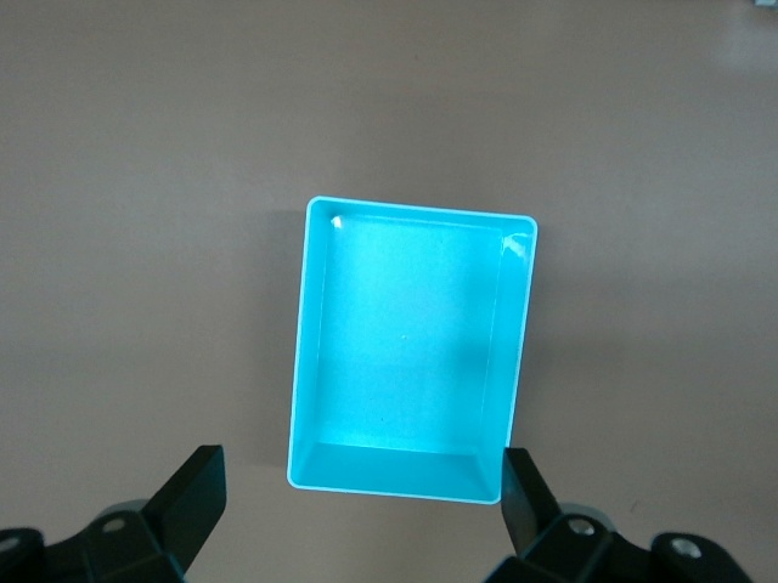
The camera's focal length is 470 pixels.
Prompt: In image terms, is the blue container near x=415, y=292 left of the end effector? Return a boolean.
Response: false

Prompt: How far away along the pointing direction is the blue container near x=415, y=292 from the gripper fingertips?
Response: Estimated 44.2cm.

